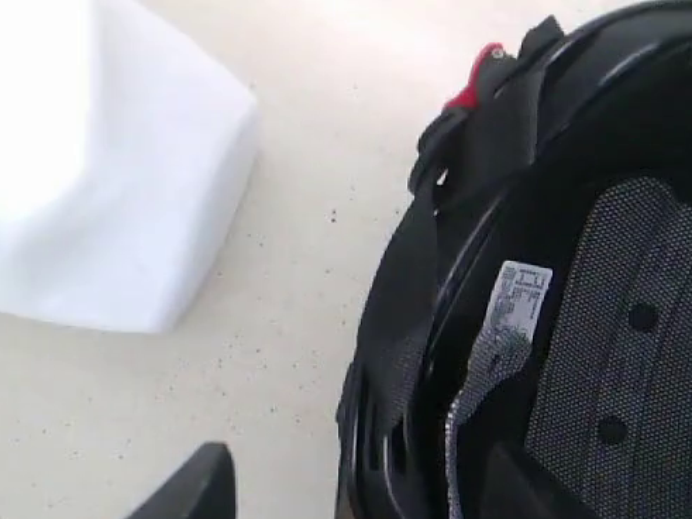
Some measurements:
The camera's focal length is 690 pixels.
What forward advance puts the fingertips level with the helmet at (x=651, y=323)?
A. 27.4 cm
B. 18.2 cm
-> B
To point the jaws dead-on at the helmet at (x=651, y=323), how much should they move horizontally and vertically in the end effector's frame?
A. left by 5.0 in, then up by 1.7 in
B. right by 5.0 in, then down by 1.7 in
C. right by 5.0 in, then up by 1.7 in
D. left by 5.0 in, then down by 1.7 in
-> B
